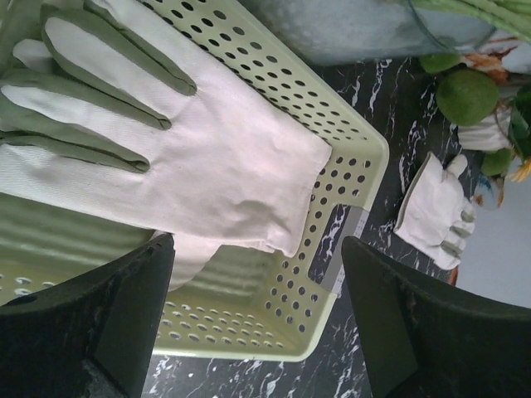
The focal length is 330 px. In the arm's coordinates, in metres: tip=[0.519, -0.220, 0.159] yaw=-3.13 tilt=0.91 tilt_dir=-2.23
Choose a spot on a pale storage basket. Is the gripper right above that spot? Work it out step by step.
Pale storage basket: pixel (271, 317)
Spot straight below the gripper: (169, 205)
Error right in the image ≈ 0.099 m
Error up in the image ≈ -0.126 m
Image right, in the arm's axes = (cos(yaw), sin(yaw)) = (cos(-3.13), sin(-3.13)) = (-1.000, -0.012)
Image up, in the arm's axes = (-sin(yaw), cos(yaw)) = (0.012, -1.000)
Move = error right · image right + error up · image up = 0.099 · (-1.000, -0.012) + (-0.126) · (0.012, -1.000) = (-0.101, 0.125) m
Target = tip + move = (0.519, -0.220) + (-0.101, 0.125) = (0.418, -0.095) m
Length of the move = √((-0.101)² + 0.125²) = 0.161 m
Lined up (within 0.02 m)? 0.161 ≥ 0.02, so no
